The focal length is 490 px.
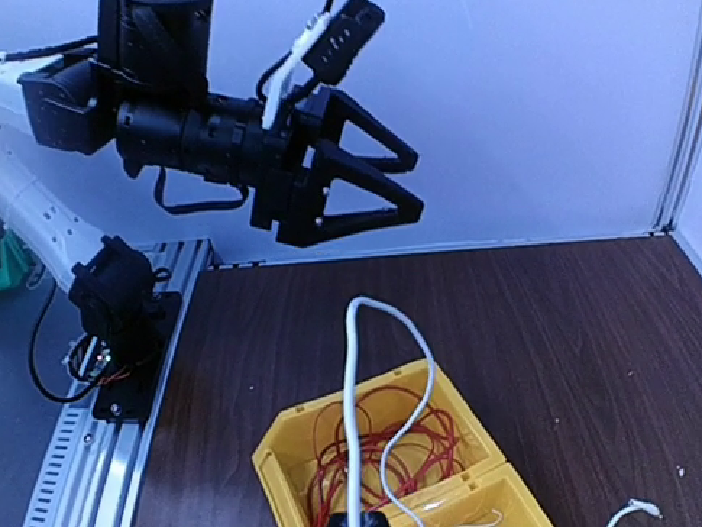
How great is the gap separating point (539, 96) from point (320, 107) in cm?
39.2

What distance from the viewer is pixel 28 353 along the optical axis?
55.6 centimetres

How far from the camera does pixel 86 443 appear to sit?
0.451 m

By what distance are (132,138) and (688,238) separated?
750mm

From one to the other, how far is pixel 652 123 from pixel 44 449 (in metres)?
0.884

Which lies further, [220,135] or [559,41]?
[559,41]

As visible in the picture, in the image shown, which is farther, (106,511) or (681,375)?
(681,375)

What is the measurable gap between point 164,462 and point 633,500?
0.451 m

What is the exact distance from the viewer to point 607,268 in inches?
23.48

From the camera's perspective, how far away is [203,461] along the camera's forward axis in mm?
438

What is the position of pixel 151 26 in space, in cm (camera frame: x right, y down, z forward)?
(-11.1, -13.2, 23.7)

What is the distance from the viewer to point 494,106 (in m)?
0.586

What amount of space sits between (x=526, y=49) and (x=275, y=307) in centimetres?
44.3

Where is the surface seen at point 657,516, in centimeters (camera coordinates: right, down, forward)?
(27.8, 22.7, 34.3)

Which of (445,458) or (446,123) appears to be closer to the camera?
(445,458)

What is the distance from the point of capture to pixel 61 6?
0.477m

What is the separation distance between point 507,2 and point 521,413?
45.5 centimetres

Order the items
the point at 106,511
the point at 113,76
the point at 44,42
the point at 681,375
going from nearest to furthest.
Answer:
the point at 113,76 → the point at 106,511 → the point at 681,375 → the point at 44,42

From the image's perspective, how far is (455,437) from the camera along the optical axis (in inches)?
15.11

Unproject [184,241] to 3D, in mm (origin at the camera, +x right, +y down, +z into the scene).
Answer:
(-253, -35, 718)

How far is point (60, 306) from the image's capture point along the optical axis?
2.055 ft

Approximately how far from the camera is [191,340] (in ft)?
1.850

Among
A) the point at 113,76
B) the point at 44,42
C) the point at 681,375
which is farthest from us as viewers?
the point at 44,42
